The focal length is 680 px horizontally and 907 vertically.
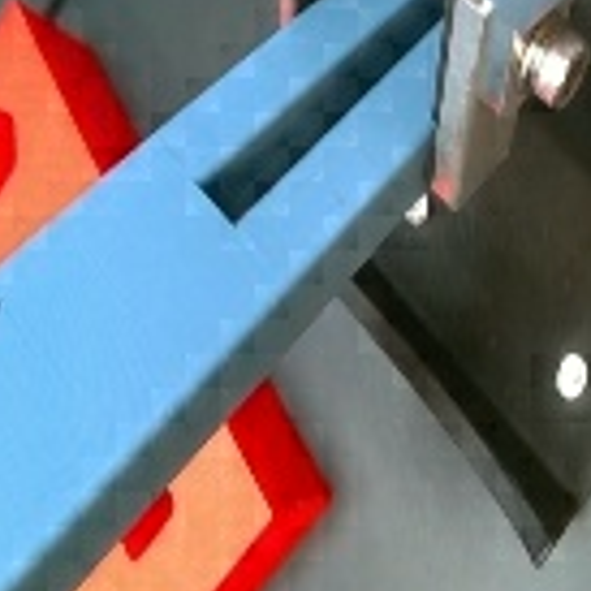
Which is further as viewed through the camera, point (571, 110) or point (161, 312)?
point (571, 110)

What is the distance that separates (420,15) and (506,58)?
5.7cm

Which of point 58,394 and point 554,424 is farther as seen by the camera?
point 554,424

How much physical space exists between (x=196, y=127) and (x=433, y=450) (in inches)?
6.38

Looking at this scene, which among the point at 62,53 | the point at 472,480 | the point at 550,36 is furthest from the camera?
the point at 62,53

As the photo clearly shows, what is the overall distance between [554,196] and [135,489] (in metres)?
0.184

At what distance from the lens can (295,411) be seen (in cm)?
29.4

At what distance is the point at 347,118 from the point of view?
141 mm

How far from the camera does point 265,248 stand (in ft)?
0.418

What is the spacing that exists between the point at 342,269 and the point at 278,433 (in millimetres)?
151

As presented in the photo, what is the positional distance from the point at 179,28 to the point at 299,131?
21.8 centimetres

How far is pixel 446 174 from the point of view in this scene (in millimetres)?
137

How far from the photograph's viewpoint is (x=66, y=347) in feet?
0.381

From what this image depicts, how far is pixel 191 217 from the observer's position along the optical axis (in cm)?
12.9

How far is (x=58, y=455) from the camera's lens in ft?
0.355

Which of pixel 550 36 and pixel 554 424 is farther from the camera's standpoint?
pixel 554 424

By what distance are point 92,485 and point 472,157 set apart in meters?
0.082

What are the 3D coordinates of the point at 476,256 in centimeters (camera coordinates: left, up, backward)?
(-6.9, 1.1, -25.4)

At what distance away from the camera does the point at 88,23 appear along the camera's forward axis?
14.74 inches

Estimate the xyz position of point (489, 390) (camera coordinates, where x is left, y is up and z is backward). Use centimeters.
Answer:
(-7.2, -2.6, -24.7)

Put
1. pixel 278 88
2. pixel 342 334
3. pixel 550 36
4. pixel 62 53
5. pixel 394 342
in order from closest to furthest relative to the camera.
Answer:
pixel 550 36
pixel 278 88
pixel 394 342
pixel 342 334
pixel 62 53

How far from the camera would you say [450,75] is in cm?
12.1

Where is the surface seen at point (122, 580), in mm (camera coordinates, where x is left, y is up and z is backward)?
(65, -80, -267)
